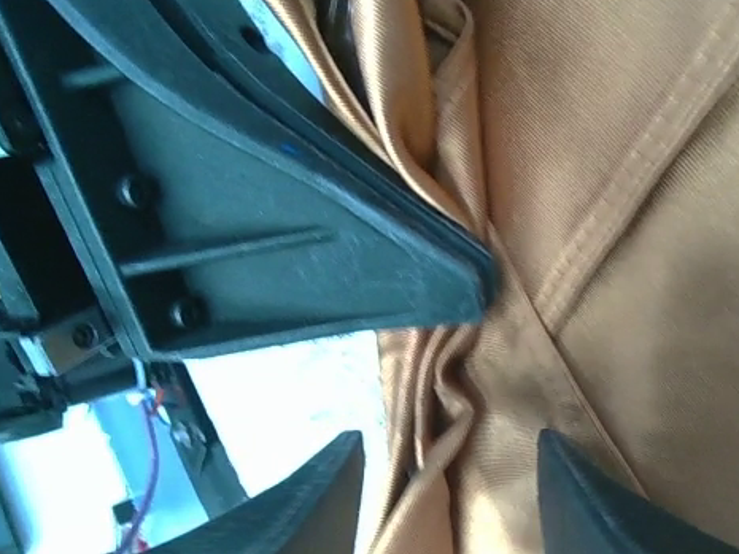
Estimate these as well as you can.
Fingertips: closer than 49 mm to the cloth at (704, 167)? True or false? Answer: False.
